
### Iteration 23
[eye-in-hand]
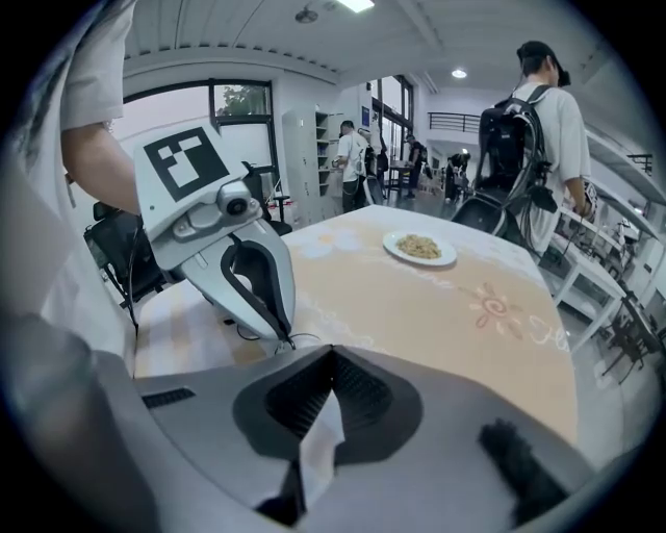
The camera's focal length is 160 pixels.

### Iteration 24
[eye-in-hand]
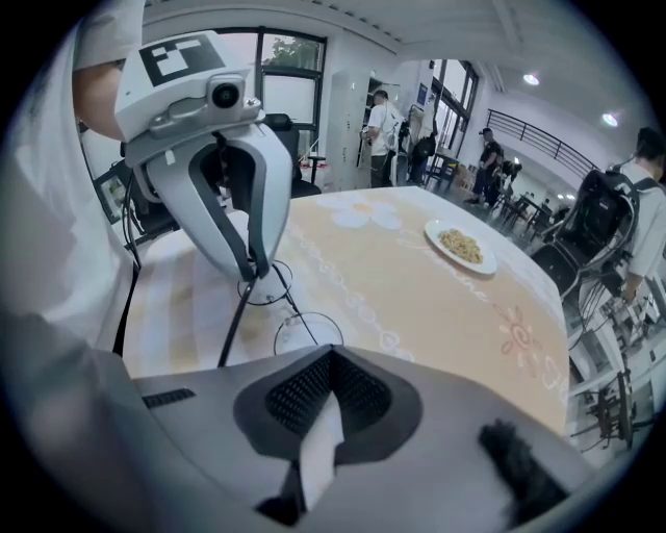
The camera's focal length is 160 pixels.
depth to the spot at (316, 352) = 0.10 m
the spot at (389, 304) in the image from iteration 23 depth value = 0.19 m
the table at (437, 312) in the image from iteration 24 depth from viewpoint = 0.15 m
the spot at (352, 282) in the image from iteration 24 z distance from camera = 0.17 m
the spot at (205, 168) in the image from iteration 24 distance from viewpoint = 0.07 m
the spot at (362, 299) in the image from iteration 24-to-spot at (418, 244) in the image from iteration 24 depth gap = 0.08 m
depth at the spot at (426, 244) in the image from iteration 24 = 0.24 m
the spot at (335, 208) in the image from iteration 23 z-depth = 2.79 m
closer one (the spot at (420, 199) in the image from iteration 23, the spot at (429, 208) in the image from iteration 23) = The spot at (429, 208) in the image from iteration 23
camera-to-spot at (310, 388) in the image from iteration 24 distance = 0.07 m
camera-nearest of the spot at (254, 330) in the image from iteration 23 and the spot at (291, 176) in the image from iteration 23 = The spot at (254, 330) in the image from iteration 23
